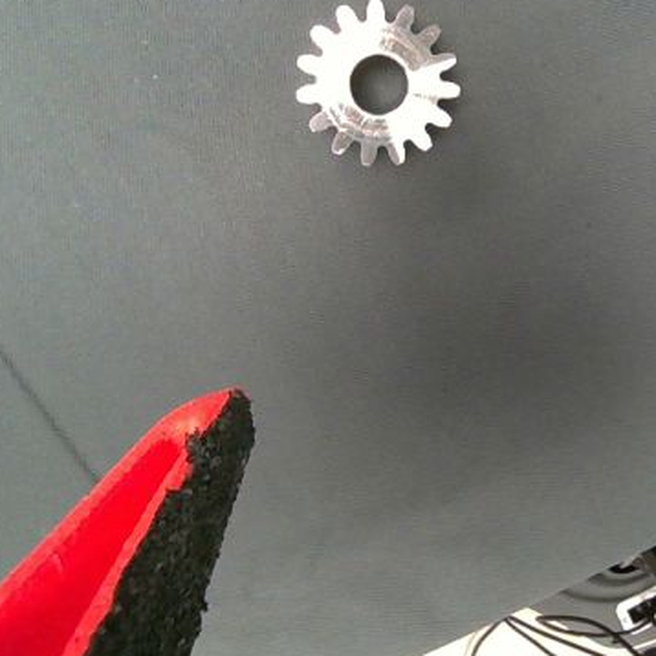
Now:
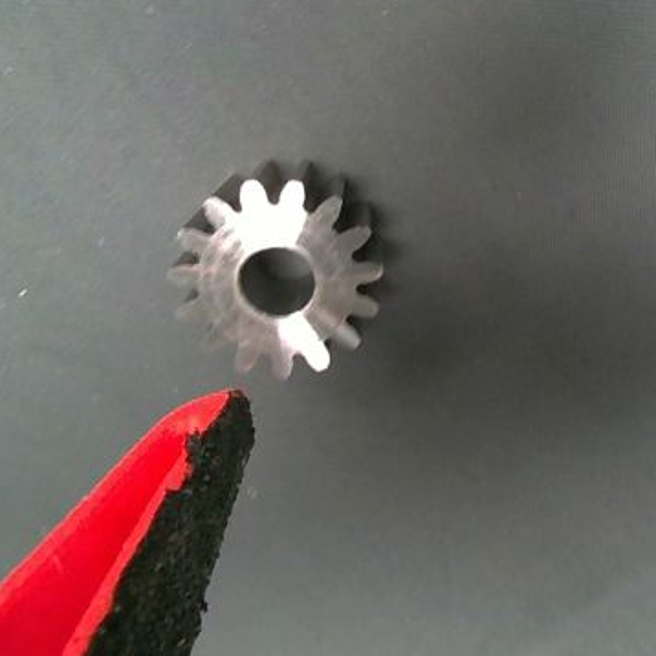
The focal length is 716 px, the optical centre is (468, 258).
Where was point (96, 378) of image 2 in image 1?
[197, 161]
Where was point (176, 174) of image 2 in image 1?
[301, 2]
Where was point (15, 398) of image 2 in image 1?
[126, 166]
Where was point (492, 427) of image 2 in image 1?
[506, 268]
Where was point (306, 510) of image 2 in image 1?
[342, 313]
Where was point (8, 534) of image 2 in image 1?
[90, 287]
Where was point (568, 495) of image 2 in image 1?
[558, 341]
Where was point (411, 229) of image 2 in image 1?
[474, 85]
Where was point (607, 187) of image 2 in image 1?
[630, 82]
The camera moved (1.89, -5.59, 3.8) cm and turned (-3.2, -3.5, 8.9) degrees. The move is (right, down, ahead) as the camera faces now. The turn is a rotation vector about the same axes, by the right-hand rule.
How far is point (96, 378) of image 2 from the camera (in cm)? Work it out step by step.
In image 1: (197, 161)
Lens distortion: small
With the camera's turn undone = (197, 161) rotated by (3.2, 3.5, -8.9) degrees = (229, 162)
Shift in y = 162 - 378 = -216 px
Pixels from centre = 162 - 258 = -96 px
Depth = (focal length * move down - pixels from centre * move ahead) / shift = (716 * (-5.59) - (-96) * 3.8) / (-216) = (-4002.44 - (-364.8)) / (-216) = -3637.64 / (-216) = 16.8 cm
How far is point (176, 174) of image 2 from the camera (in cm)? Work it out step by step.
In image 1: (301, 2)
Lens distortion: small
With the camera's turn undone = (301, 2) rotated by (3.2, 3.5, -8.9) degrees = (303, -14)
Shift in y = -14 - 174 = -188 px
Pixels from centre = -14 - 258 = -272 px
Depth = (focal length * move down - pixels from centre * move ahead) / shift = (716 * (-5.59) - (-272) * 3.8) / (-188) = (-4002.44 - (-1033.6)) / (-188) = -2968.84 / (-188) = 15.8 cm
